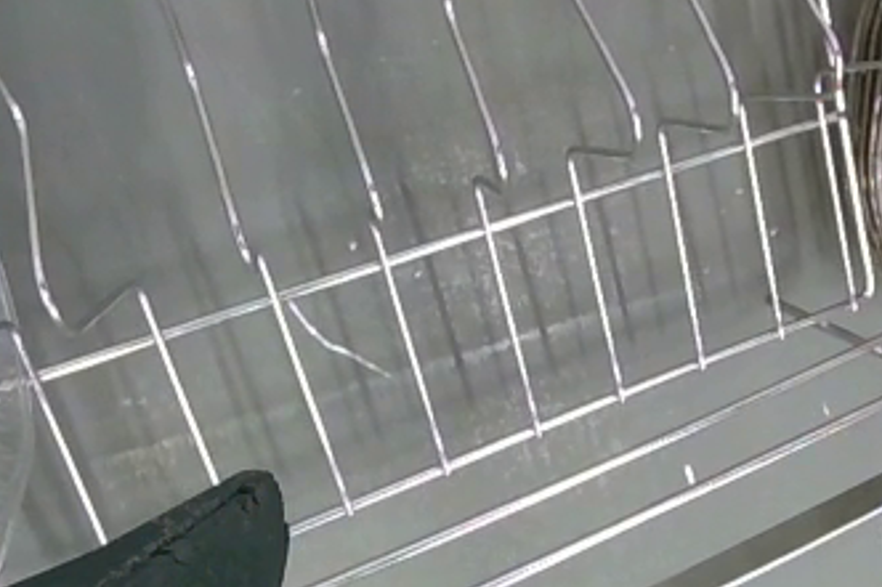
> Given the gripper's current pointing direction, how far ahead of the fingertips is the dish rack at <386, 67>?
6.8 inches
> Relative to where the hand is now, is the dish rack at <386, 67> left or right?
left
